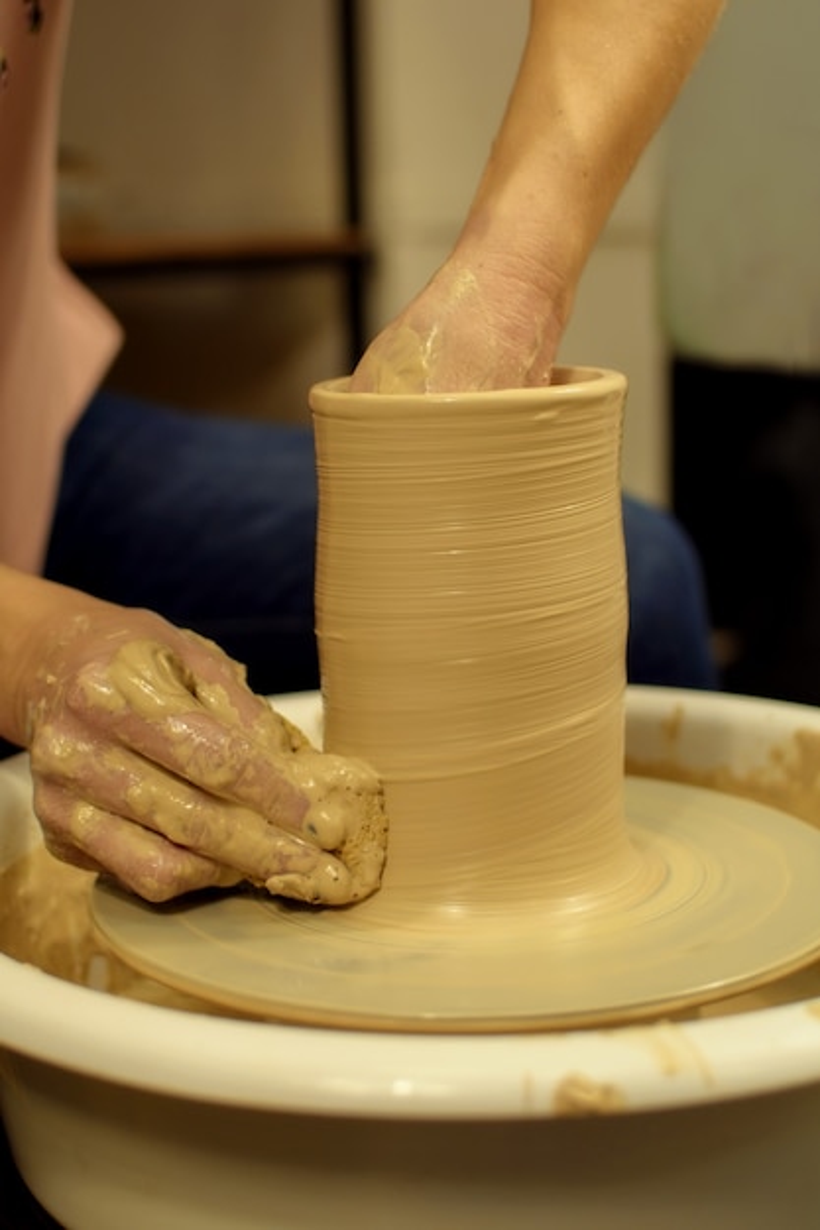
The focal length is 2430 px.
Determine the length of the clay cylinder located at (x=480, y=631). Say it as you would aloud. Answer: Twenty centimetres.
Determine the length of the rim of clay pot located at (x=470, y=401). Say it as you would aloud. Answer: Twelve centimetres.
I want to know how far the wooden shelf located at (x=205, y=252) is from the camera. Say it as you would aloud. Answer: Two hundred thirty-eight centimetres.
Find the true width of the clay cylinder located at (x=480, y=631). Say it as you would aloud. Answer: Twelve centimetres.
